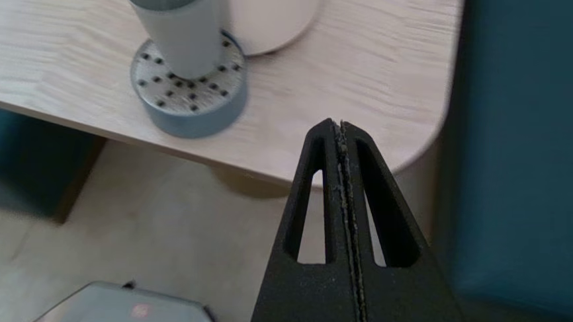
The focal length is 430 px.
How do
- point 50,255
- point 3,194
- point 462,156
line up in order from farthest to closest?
point 50,255 > point 3,194 > point 462,156

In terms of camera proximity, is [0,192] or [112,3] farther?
[0,192]

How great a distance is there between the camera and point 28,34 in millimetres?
527

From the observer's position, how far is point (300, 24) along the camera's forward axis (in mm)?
488

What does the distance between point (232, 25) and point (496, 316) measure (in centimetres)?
71.7

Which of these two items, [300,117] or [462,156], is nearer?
[300,117]

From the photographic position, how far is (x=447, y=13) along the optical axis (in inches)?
21.43

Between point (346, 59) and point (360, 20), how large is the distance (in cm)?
6.7

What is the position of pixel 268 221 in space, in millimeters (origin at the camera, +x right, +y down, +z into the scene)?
(-46, 162, 1138)

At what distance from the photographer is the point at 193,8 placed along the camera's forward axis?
0.346 metres

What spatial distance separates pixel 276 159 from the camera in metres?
0.450

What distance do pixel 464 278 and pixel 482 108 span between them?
349mm

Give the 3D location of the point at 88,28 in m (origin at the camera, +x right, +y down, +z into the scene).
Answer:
(-0.245, -0.165, 0.527)

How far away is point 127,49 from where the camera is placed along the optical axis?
513 millimetres

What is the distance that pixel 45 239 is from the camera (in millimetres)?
1132

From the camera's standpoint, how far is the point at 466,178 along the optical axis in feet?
2.625

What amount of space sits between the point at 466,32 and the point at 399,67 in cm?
57.6

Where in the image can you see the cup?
(176, 6)
